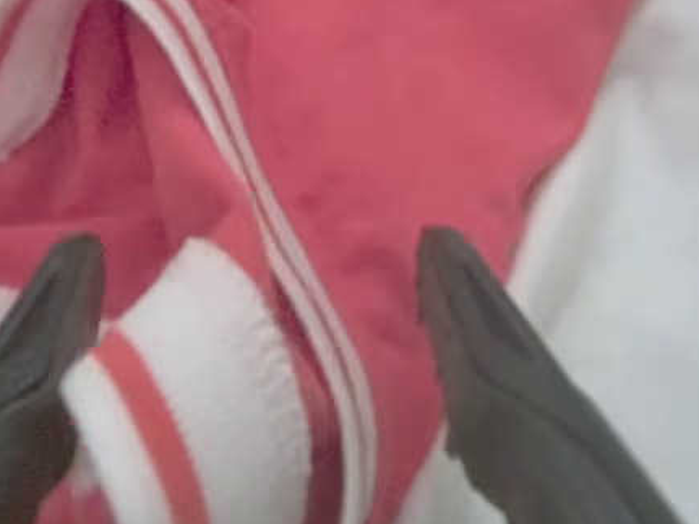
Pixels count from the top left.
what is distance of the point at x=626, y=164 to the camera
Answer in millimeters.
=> 139 mm
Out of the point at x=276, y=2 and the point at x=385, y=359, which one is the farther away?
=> the point at x=276, y=2
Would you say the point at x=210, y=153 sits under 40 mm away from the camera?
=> nope
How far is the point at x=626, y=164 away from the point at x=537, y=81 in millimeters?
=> 20 mm
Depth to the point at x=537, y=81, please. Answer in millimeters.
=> 136 mm
